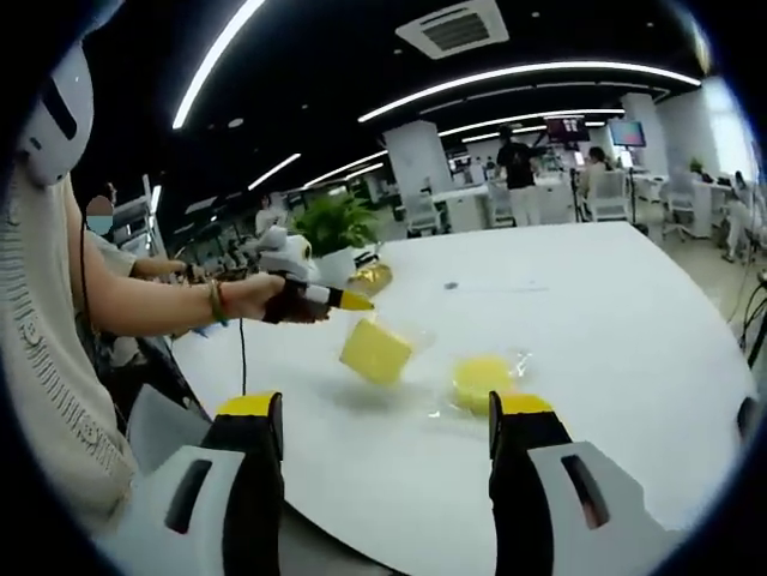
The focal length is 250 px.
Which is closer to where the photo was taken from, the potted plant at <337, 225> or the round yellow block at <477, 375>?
round yellow block

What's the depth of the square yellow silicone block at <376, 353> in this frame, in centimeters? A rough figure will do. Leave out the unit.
36

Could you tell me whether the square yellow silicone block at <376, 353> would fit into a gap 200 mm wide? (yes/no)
Yes.

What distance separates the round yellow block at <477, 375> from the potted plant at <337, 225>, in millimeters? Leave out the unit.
704

